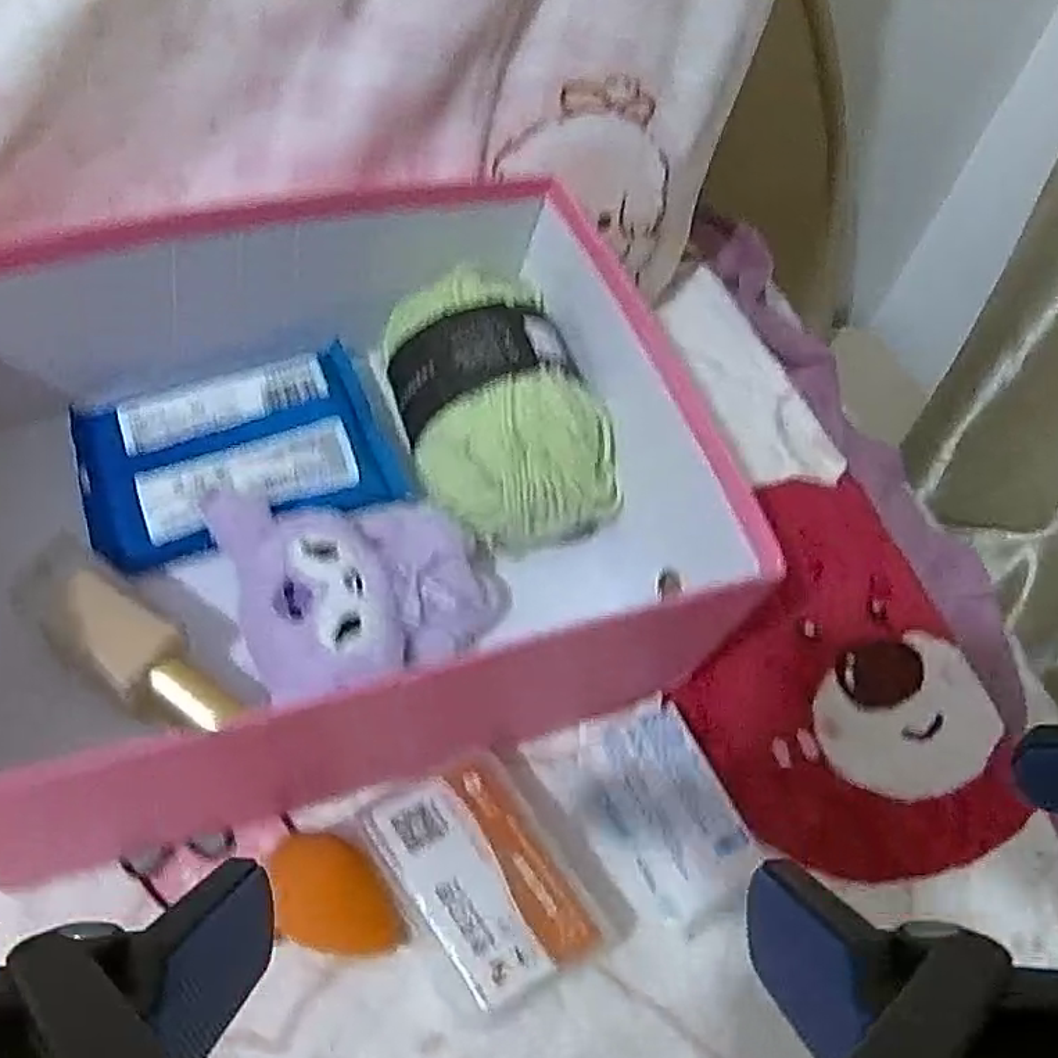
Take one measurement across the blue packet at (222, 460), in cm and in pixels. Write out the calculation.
Real size ≈ 13.1 cm
Edge pixels: (82, 496), (382, 421)
Size in pixels = √((382 - 82)² + (496 - 421)²) = 309 px
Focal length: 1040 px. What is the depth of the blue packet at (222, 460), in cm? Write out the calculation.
Depth = focal length · real size / size in pixels = 1040 · 13.1 / 309 = 44.1 cm
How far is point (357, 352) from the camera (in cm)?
46.1
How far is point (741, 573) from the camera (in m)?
0.364
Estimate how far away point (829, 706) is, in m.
0.442
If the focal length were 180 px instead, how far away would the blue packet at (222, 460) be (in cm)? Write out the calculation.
Depth = focal length · real size / size in pixels = 180 · 13.1 / 309 = 7.6 cm
